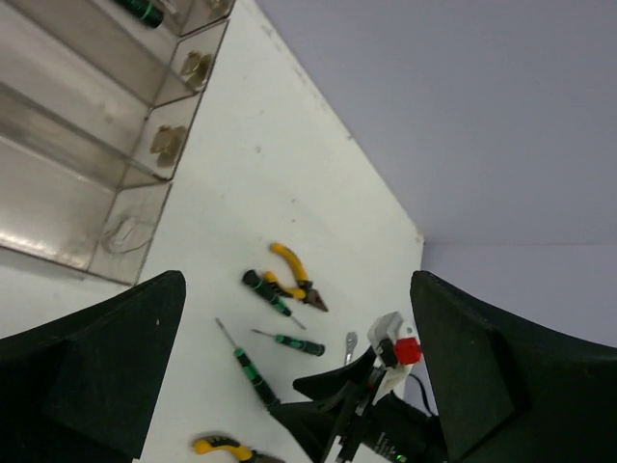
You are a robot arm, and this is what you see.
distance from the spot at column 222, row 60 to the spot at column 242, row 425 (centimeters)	40
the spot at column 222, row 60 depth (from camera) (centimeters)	40
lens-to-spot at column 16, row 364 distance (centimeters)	7
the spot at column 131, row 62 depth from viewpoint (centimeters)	30
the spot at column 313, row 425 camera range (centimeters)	38
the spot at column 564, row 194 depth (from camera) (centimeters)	68
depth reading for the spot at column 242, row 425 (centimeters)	42
